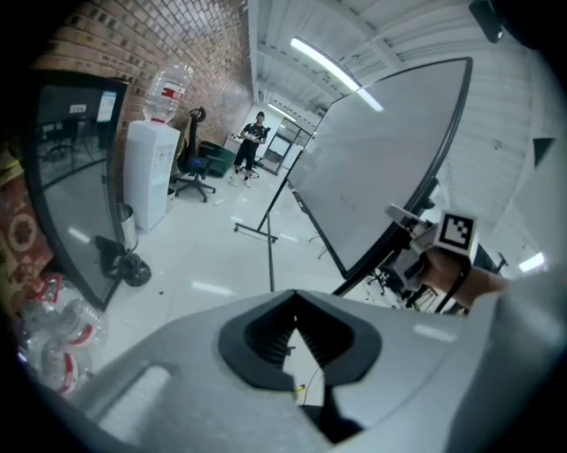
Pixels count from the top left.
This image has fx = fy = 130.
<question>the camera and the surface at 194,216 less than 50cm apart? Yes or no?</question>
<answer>No</answer>
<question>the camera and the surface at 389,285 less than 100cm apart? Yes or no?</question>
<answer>No</answer>
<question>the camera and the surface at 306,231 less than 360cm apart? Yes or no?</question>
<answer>Yes</answer>
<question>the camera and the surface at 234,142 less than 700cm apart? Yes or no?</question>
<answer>Yes</answer>
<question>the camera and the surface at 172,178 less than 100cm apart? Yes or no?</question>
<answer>No</answer>
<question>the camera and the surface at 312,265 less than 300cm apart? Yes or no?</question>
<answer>Yes</answer>
